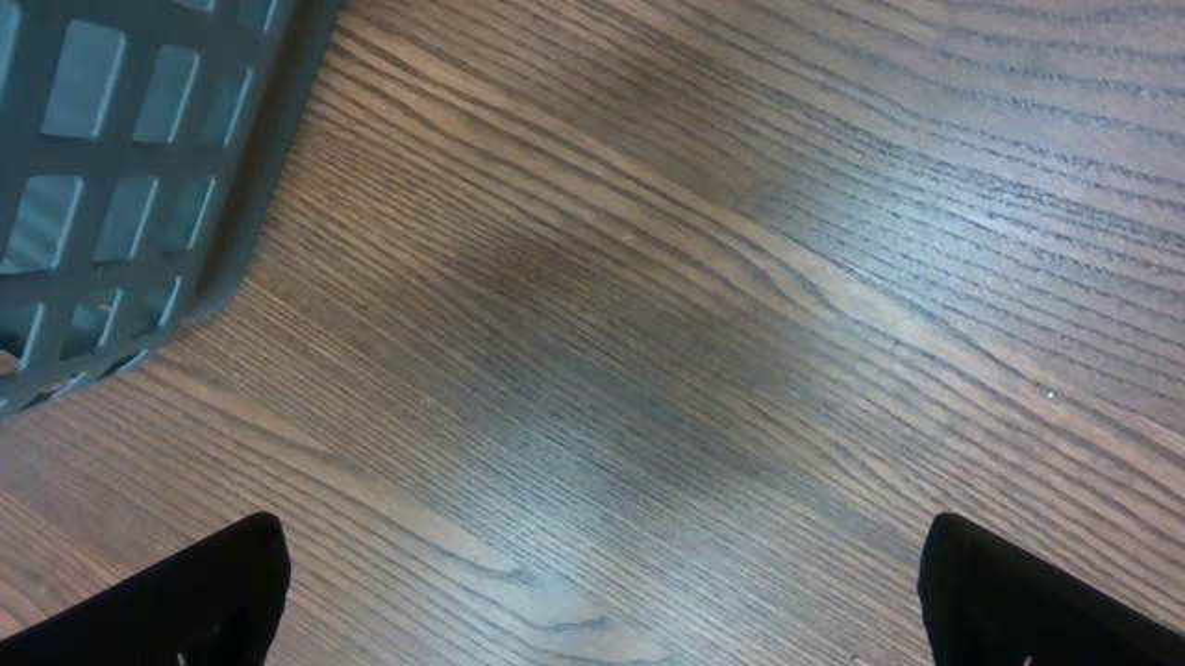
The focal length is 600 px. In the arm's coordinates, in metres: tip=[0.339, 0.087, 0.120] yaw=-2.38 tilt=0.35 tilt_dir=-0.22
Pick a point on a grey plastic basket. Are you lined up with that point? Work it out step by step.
Grey plastic basket: at (182, 111)
Spot straight below the gripper: (663, 370)
Error right in the picture ~ -0.129 m
Error up in the picture ~ 0.081 m
Picture right, in the arm's axes = (cos(yaw), sin(yaw)) = (cos(-2.38), sin(-2.38)) = (-0.724, -0.690)
Picture up, in the arm's axes = (-sin(yaw), cos(yaw)) = (0.690, -0.724)
Move = error right * picture right + error up * picture up = -0.129 * (-0.724, -0.690) + 0.081 * (0.690, -0.724) = (0.149, 0.030) m
Target = tip + move = (0.339, 0.087) + (0.149, 0.030) = (0.488, 0.117) m
Length of the move = sqrt(0.149**2 + 0.030**2) = 0.152 m
Lined up (within 0.02 m)? 0.152 >= 0.02, so no
